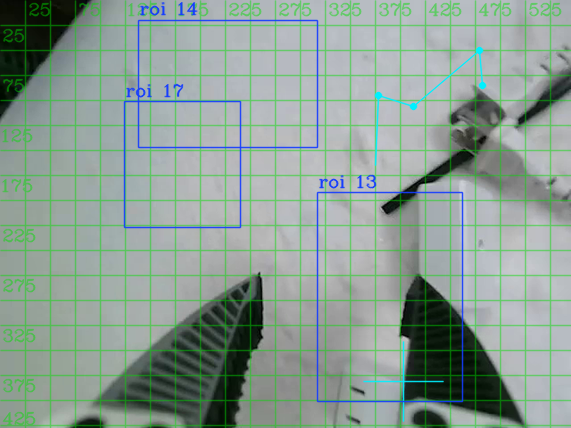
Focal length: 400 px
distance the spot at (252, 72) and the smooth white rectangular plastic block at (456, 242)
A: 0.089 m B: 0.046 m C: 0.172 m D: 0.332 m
C: 0.172 m
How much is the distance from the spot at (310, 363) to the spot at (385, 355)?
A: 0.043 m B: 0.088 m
A: 0.043 m
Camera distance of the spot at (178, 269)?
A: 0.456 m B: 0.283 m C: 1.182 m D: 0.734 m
B: 0.283 m
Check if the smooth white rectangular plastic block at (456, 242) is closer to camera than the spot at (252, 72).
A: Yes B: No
A: Yes
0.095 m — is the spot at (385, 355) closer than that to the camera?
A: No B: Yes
A: No
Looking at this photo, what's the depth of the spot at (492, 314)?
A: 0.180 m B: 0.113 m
A: 0.180 m
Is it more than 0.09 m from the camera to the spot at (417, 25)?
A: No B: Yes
B: Yes
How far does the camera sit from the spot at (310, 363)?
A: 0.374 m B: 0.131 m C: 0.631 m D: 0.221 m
D: 0.221 m
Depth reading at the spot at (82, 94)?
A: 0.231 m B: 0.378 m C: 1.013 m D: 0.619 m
B: 0.378 m
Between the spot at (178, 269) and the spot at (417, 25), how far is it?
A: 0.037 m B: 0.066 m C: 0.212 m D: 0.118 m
C: 0.212 m
